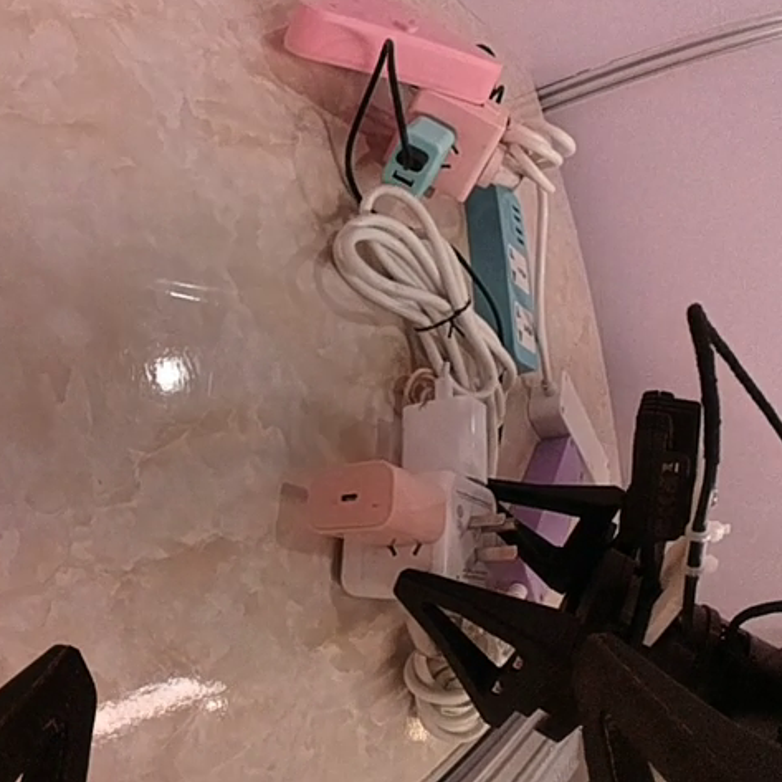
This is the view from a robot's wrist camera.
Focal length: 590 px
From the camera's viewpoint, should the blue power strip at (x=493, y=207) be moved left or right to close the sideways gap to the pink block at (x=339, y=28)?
left

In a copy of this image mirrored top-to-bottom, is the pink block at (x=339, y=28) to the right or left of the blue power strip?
left

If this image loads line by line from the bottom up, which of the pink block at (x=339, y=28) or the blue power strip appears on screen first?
the blue power strip

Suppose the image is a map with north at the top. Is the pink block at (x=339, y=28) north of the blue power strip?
yes

